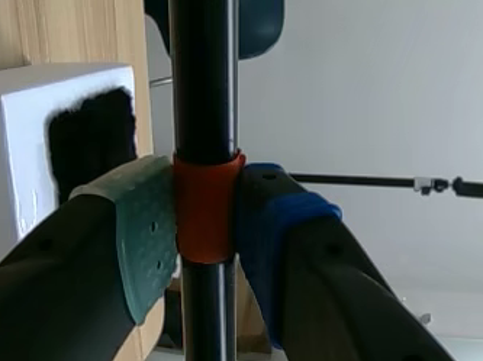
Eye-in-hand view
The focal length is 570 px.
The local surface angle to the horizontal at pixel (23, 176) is 2°.
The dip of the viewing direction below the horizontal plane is 13°.
